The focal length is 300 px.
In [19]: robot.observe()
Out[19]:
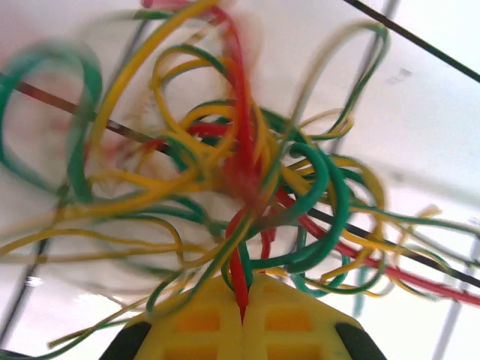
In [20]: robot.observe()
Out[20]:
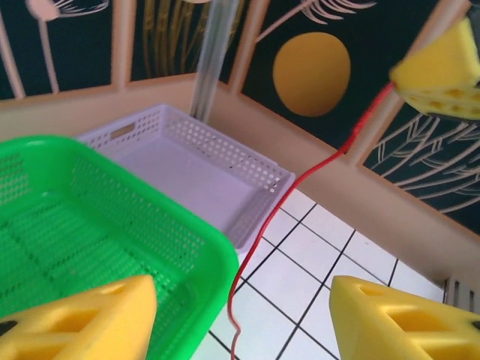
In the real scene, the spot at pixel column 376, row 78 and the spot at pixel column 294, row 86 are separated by 0.175 m, point to point.
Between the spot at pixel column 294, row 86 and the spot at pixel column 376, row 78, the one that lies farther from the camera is the spot at pixel column 294, row 86.
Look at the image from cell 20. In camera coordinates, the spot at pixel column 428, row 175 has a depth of 0.581 m.
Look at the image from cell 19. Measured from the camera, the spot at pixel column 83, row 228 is 0.121 m away.
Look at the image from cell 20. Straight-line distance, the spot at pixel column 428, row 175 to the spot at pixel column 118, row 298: 0.650 m.
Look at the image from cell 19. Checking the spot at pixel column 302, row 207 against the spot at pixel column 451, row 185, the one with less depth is the spot at pixel column 302, row 207.
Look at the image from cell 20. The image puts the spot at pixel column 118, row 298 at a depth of 0.075 m.
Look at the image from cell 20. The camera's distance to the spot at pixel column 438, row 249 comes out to 0.617 m.
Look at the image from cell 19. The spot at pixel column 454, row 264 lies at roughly 0.156 m from the camera.
